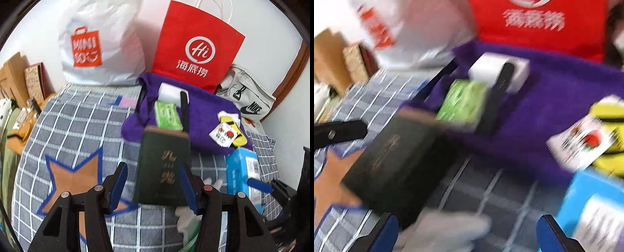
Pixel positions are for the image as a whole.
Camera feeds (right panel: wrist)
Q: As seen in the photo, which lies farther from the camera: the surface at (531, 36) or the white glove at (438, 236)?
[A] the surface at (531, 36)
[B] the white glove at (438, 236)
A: A
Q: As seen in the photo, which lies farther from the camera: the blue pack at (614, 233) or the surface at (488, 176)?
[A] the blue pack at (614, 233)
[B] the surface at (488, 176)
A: B
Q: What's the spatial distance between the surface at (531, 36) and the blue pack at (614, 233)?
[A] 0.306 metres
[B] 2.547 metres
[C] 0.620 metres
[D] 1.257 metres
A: A
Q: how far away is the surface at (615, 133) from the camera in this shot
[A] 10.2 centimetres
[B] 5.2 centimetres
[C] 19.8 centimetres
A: C
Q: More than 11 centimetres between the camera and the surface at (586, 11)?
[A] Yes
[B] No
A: A
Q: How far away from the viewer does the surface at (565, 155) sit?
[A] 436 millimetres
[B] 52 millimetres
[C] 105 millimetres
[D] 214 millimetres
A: D
